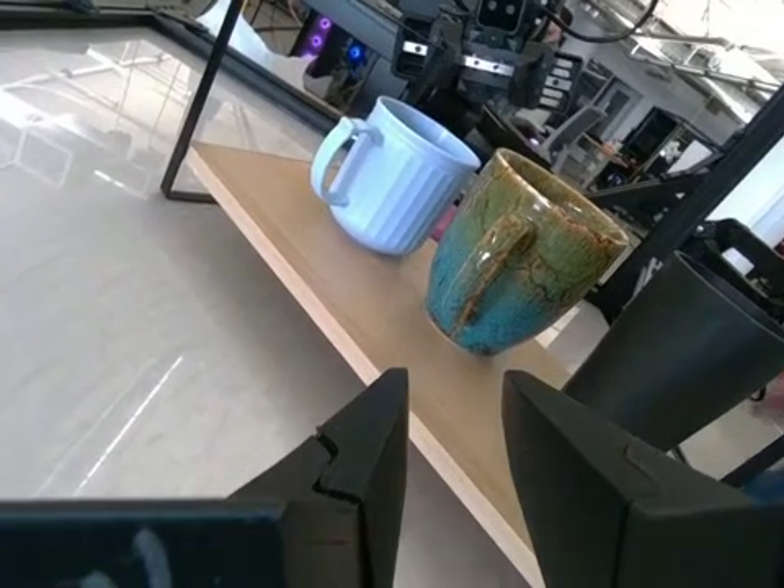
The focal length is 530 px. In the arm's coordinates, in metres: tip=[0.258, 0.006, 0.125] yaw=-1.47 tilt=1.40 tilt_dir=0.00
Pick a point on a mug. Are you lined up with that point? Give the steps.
Mug: at (410, 165)
Spot straight below the gripper: below the picture
Gap right in the picture ≈ 0.007 m
Gap up in the picture ≈ 0.254 m
Picture right, in the arm's axes = (cos(yaw), sin(yaw)) = (cos(-1.47), sin(-1.47)) = (0.101, -0.995)
Picture up, in the arm's axes = (-sin(yaw), cos(yaw)) = (0.995, 0.101)
Move = gap right × picture right + gap up × picture up = 0.007 × (0.101, -0.995) + 0.254 × (0.995, 0.101) = (0.253, 0.019) m
Goal = tip + move = (0.258, 0.006) + (0.253, 0.019) = (0.511, 0.025) m
Length of the move = √(0.253² + 0.019²) = 0.254 m
Lined up (within 0.02 m)? 0.254 ≥ 0.02, so no
